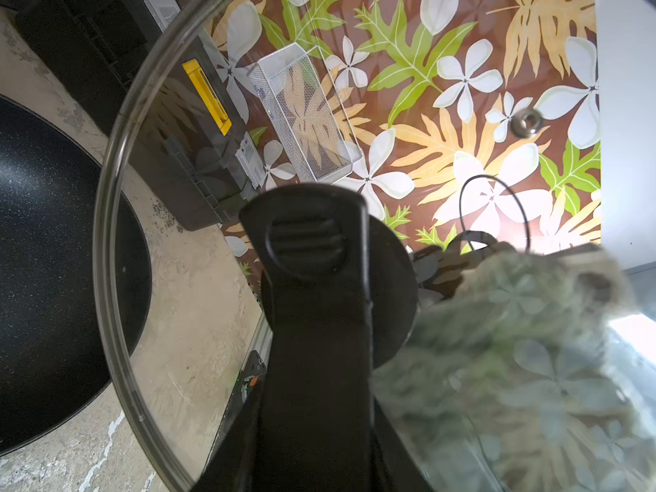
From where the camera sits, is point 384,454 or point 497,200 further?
point 497,200

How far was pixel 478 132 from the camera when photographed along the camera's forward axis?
0.663 metres

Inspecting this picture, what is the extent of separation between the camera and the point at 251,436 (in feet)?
0.226

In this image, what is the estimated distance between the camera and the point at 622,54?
0.599m

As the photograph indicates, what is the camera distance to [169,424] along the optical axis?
1.407 feet

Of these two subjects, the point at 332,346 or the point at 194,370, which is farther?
the point at 194,370

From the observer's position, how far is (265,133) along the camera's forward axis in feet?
2.247

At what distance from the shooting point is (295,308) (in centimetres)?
8.6

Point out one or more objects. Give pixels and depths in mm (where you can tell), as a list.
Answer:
- cloth (519,362)
- handle (315,298): 85 mm

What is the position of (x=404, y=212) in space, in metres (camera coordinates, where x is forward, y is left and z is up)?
(0.742, -0.201, 0.085)

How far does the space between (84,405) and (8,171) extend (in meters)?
0.263

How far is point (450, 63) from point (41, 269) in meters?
0.793

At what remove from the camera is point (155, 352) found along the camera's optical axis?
1.446 ft

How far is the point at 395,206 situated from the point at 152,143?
0.561 meters

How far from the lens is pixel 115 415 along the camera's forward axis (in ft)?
1.174

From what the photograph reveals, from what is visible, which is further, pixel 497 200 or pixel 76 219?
pixel 497 200

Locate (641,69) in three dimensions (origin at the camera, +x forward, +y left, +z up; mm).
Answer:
(608, -655, 347)

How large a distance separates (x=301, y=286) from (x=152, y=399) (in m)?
0.469
